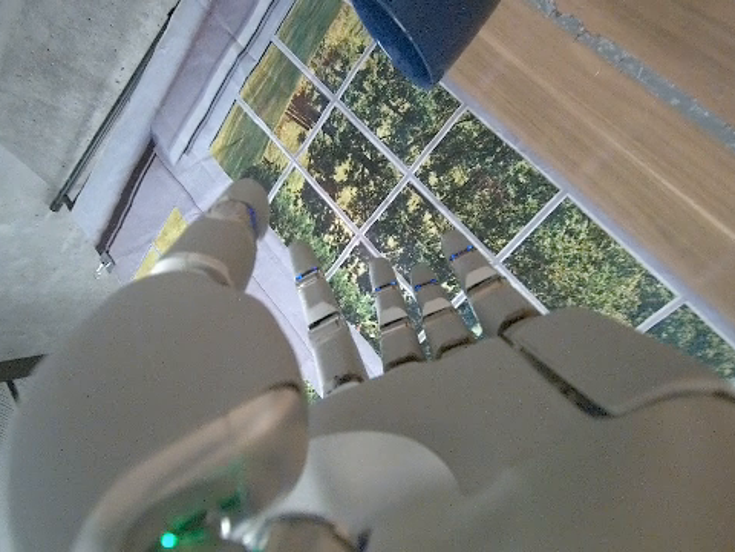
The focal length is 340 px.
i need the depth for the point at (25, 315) ~44.8in
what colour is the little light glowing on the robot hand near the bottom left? green
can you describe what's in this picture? a pale robot hand with its fingers extended reaches over a printed scene of trees and grass behind white window-style bars, with a dark blue cylindrical object and a wood-look surface near the top.
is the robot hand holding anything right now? no, the hand looks empty, with its fingers stretched out over a surface with a printed picture on it.
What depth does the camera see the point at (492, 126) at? ~21.1in
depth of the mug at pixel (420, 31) ~8.2in
